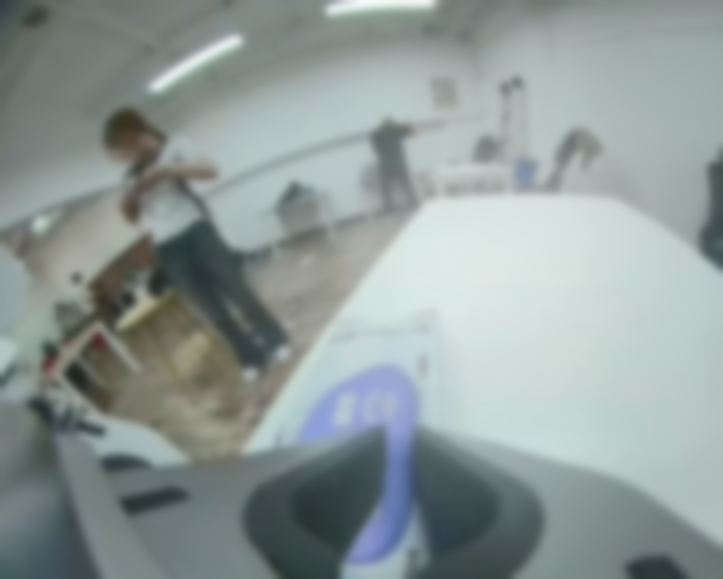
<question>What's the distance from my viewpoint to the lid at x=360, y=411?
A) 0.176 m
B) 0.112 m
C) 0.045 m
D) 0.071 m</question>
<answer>B) 0.112 m</answer>
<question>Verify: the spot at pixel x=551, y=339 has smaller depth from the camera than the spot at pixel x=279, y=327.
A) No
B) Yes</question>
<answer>B) Yes</answer>
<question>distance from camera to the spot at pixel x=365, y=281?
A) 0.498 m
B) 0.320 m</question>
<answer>B) 0.320 m</answer>
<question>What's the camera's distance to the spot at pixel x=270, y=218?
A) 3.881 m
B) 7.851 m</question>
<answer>A) 3.881 m</answer>
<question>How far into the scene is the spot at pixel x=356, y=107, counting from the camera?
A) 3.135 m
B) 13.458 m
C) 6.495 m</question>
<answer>A) 3.135 m</answer>
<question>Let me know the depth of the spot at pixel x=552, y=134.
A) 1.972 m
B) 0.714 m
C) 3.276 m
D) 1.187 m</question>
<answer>A) 1.972 m</answer>
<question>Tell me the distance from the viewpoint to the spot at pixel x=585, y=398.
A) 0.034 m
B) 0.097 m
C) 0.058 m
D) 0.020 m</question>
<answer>B) 0.097 m</answer>
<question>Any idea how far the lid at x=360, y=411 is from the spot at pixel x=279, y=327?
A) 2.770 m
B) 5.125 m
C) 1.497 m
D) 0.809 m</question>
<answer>C) 1.497 m</answer>
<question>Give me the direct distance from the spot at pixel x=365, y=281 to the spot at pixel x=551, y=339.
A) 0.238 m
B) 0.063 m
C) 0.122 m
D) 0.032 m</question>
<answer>A) 0.238 m</answer>
